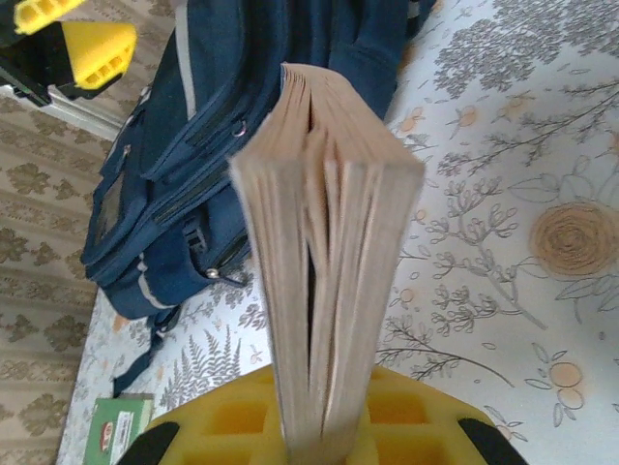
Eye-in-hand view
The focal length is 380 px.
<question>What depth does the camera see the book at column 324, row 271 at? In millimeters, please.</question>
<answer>Its depth is about 49 mm.</answer>
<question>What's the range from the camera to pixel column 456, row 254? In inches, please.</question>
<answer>Approximately 9.0 in.</answer>
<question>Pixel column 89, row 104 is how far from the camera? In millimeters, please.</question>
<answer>The camera is 821 mm from pixel column 89, row 104.</answer>
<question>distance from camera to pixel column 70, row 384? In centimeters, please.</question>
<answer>Around 70.8 cm.</answer>
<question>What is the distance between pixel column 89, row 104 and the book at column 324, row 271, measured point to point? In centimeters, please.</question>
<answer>roughly 95.9 cm</answer>
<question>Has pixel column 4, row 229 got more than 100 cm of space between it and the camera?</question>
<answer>No.</answer>
